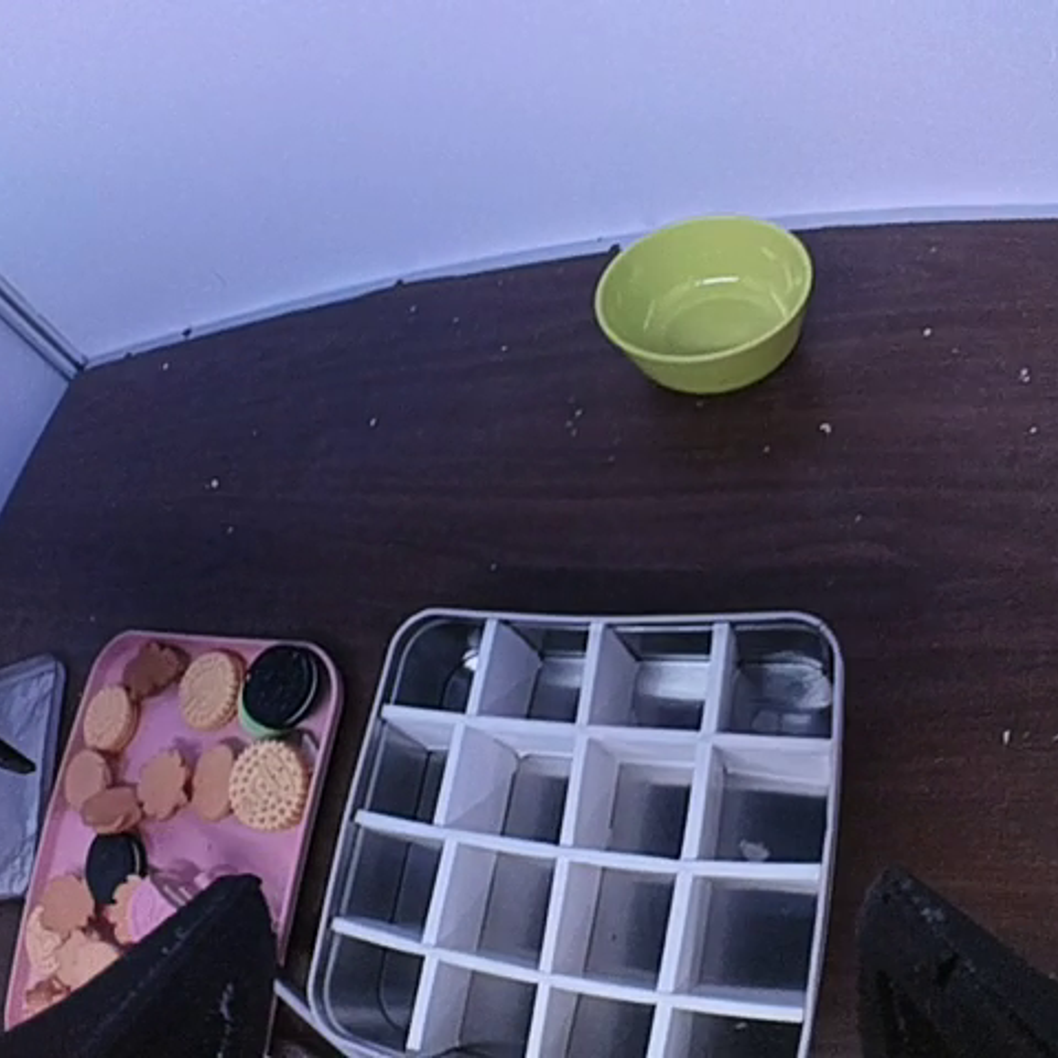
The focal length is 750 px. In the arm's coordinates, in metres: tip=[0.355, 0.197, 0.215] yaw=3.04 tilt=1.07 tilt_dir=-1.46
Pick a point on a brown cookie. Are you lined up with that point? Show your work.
Brown cookie: at (157, 662)
Spot straight below the gripper: (746, 953)
Offset right in the picture ≈ -0.330 m
Offset up in the picture ≈ 0.163 m
Picture right, in the arm's axes = (cos(yaw), sin(yaw)) = (cos(3.04), sin(3.04)) = (-0.995, 0.101)
Picture up, in the arm's axes = (-sin(yaw), cos(yaw)) = (-0.101, -0.995)
Move = offset right × picture right + offset up × picture up = -0.330 × (-0.995, 0.101) + 0.163 × (-0.101, -0.995) = (0.312, -0.196) m
Goal = tip + move = (0.355, 0.197) + (0.312, -0.196) = (0.667, 0.001) m
Length of the move = √(0.312² + (-0.196)²) = 0.368 m
Lined up (within 0.02 m)? 0.368 ≥ 0.02, so no
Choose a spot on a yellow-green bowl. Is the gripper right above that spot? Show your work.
Yellow-green bowl: at (702, 298)
Spot straight below the gripper: (746, 953)
Offset right in the picture ≈ 0.026 m (measured in the arm's xy plane; from this camera angle, the point appears left of the landing spot)
Offset up in the picture ≈ 0.330 m
Picture right, in the arm's axes = (cos(yaw), sin(yaw)) = (cos(3.04), sin(3.04)) = (-0.995, 0.101)
Picture up, in the arm's axes = (-sin(yaw), cos(yaw)) = (-0.101, -0.995)
Move = offset right × picture right + offset up × picture up = 0.026 × (-0.995, 0.101) + 0.330 × (-0.101, -0.995) = (-0.059, -0.326) m
Goal = tip + move = (0.355, 0.197) + (-0.059, -0.326) = (0.296, -0.129) m
Length of the move = √((-0.059)² + (-0.326)²) = 0.331 m
Lined up (within 0.02 m)? 0.331 ≥ 0.02, so no
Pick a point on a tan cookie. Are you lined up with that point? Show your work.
Tan cookie: at (270, 776)
Spot straight below the gripper: (746, 953)
Offset right in the picture ≈ -0.217 m
Offset up in the picture ≈ 0.085 m
Picture right, in the arm's axes = (cos(yaw), sin(yaw)) = (cos(3.04), sin(3.04)) = (-0.995, 0.101)
Picture up, in the arm's axes = (-sin(yaw), cos(yaw)) = (-0.101, -0.995)
Move = offset right × picture right + offset up × picture up = -0.217 × (-0.995, 0.101) + 0.085 × (-0.101, -0.995) = (0.207, -0.106) m
Goal = tip + move = (0.355, 0.197) + (0.207, -0.106) = (0.562, 0.091) m
Length of the move = √(0.207² + (-0.106)²) = 0.233 m
Lined up (within 0.02 m)? 0.233 ≥ 0.02, so no
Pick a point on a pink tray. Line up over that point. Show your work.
Pink tray: at (225, 843)
Spot straight below the gripper: (746, 953)
Offset right in the picture ≈ -0.259 m
Offset up in the picture ≈ 0.054 m
Picture right, in the arm's axes = (cos(yaw), sin(yaw)) = (cos(3.04), sin(3.04)) = (-0.995, 0.101)
Picture up, in the arm's axes = (-sin(yaw), cos(yaw)) = (-0.101, -0.995)
Move = offset right × picture right + offset up × picture up = -0.259 × (-0.995, 0.101) + 0.054 × (-0.101, -0.995) = (0.252, -0.080) m
Goal = tip + move = (0.355, 0.197) + (0.252, -0.080) = (0.607, 0.117) m
Length of the move = √(0.252² + (-0.080)²) = 0.264 m
Lined up to begin with (within 0.02 m)? 0.264 ≥ 0.02, so no
